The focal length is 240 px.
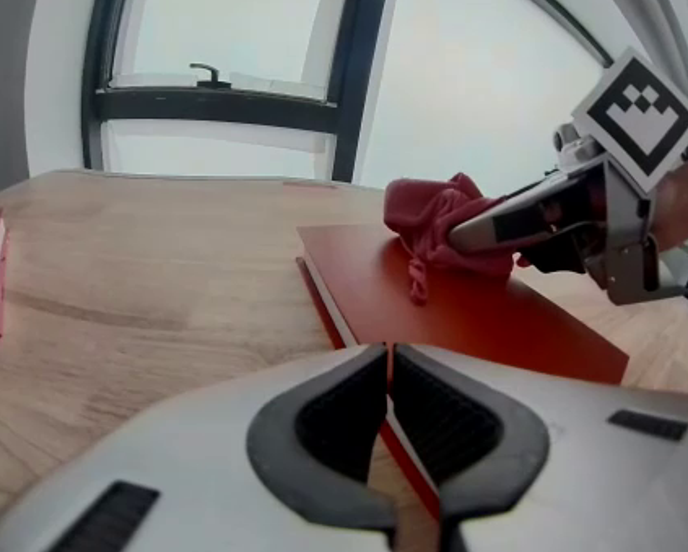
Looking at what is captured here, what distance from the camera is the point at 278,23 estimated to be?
0.544 metres

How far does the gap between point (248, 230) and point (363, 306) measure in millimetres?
204

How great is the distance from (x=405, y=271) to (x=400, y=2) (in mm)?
1036

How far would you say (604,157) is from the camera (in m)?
0.079

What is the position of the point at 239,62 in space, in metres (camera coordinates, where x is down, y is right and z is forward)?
(-0.677, -0.381, 0.608)

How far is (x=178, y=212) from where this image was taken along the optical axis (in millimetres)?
307

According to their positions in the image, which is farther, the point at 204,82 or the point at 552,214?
the point at 204,82

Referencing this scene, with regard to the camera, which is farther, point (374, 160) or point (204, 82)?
point (374, 160)

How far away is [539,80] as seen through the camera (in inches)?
28.41

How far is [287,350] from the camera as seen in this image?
0.530ft

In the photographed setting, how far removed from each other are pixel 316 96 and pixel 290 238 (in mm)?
686

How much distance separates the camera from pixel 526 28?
0.565 m

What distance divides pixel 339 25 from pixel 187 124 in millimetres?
601

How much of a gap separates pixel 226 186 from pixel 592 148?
50.9cm

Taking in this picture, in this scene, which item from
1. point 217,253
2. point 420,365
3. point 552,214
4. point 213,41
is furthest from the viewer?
point 213,41

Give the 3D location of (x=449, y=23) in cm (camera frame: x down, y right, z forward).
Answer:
(-96.8, 38.0, 57.6)

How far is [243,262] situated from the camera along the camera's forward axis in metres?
0.236

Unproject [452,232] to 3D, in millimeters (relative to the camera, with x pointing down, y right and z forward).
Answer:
(-32, 84, 175)

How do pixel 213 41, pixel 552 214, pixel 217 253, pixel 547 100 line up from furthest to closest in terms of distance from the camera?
pixel 547 100, pixel 213 41, pixel 217 253, pixel 552 214

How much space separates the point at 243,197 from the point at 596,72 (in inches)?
79.78

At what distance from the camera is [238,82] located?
646 millimetres

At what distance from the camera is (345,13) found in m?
0.505

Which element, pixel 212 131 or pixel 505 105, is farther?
pixel 505 105
